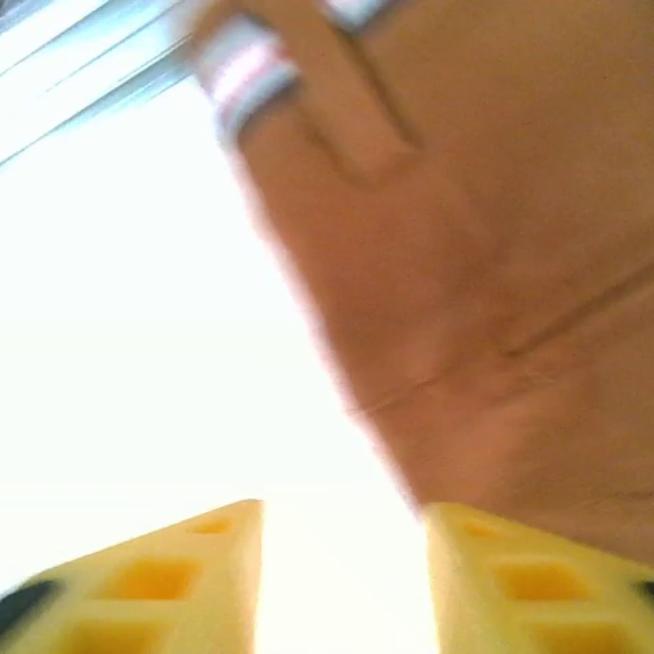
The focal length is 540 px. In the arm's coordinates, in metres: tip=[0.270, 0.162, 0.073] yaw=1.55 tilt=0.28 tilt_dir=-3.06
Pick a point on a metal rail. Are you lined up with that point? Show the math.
Metal rail: pixel (38, 82)
Spot straight below the gripper: (353, 406)
Error right in the image ~ -0.092 m
Error up in the image ~ 0.093 m
Image right, in the arm's axes = (cos(yaw), sin(yaw)) = (cos(1.55), sin(1.55)) = (0.021, 1.000)
Image up, in the arm's axes = (-sin(yaw), cos(yaw)) = (-1.000, 0.021)
Move = error right * image right + error up * image up = -0.092 * (0.021, 1.000) + 0.093 * (-1.000, 0.021) = (-0.095, -0.090) m
Goal = tip + move = (0.270, 0.162) + (-0.095, -0.090) = (0.175, 0.072) m
Length of the move = sqrt((-0.095)**2 + (-0.090)**2) = 0.131 m
Lined up (within 0.02 m)? 0.131 >= 0.02, so no
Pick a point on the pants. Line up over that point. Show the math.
Pants: pixel (570, 273)
Spot straight below the gripper: (353, 406)
Error right in the image ~ 0.056 m
Error up in the image ~ 0.041 m
Image right, in the arm's axes = (cos(yaw), sin(yaw)) = (cos(1.55), sin(1.55)) = (0.021, 1.000)
Image up, in the arm's axes = (-sin(yaw), cos(yaw)) = (-1.000, 0.021)
Move = error right * image right + error up * image up = 0.056 * (0.021, 1.000) + 0.041 * (-1.000, 0.021) = (-0.040, 0.057) m
Goal = tip + move = (0.270, 0.162) + (-0.040, 0.057) = (0.230, 0.219) m
Length of the move = sqrt((-0.040)**2 + 0.057**2) = 0.070 m
Lined up to begin with (within 0.02 m)? 0.070 >= 0.02, so no
